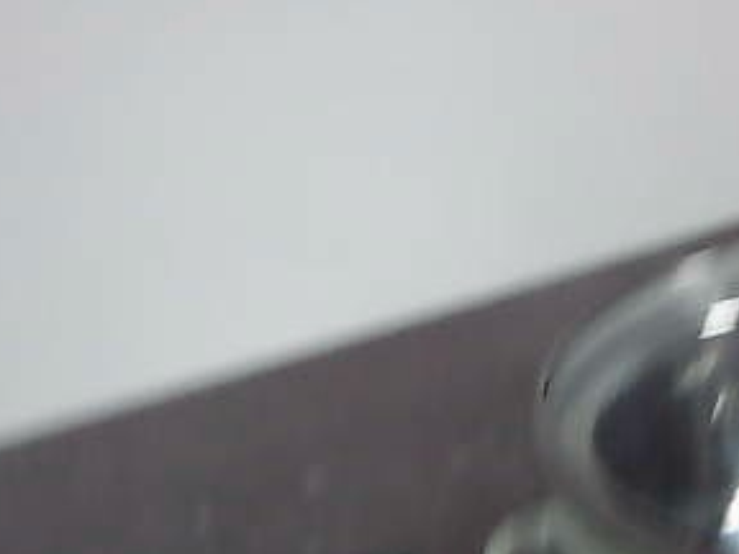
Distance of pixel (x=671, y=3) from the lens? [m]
0.832 m.
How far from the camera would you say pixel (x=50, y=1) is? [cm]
72.3 cm.
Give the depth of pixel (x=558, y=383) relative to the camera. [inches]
15.5 in.
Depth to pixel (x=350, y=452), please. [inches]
26.4 in.
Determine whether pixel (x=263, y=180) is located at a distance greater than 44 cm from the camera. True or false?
True.
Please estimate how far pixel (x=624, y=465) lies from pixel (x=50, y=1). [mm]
489 mm.
